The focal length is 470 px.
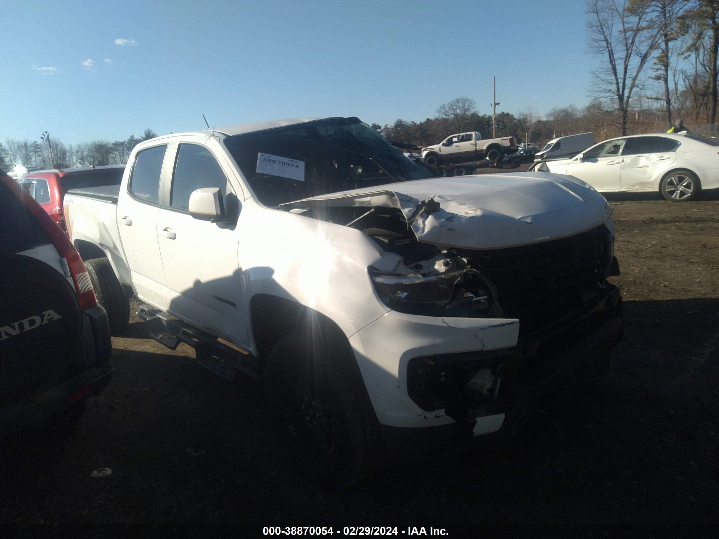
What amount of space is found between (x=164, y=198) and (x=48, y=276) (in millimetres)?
1407

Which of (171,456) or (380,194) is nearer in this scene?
(380,194)

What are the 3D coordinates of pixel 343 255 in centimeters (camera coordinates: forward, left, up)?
(219, 7, 7)

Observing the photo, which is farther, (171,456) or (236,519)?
(171,456)

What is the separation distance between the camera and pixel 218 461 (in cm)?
282

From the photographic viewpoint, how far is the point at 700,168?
32.3 feet

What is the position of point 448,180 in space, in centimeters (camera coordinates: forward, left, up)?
(319, -60, 60)

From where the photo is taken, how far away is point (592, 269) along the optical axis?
2.76 meters

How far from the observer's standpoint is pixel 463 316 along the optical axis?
2.04 meters

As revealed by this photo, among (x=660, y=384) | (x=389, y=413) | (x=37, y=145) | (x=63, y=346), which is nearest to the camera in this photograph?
(x=389, y=413)

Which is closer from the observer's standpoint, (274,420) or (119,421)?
(274,420)

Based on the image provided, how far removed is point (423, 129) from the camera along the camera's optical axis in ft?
147

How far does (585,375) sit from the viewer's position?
248 cm

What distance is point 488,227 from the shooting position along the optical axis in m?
2.19

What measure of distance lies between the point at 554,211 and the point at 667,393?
1.73 metres

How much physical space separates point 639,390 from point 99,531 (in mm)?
3386

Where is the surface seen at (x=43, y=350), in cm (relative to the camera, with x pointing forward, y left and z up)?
(252, 168, -43)

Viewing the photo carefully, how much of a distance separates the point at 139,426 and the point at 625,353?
12.3ft

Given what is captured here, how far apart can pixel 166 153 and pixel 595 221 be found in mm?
3266

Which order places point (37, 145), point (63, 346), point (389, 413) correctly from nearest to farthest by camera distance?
point (389, 413)
point (63, 346)
point (37, 145)

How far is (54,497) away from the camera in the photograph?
104 inches

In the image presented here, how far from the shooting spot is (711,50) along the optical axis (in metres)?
24.5

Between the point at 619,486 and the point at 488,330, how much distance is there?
47.7 inches
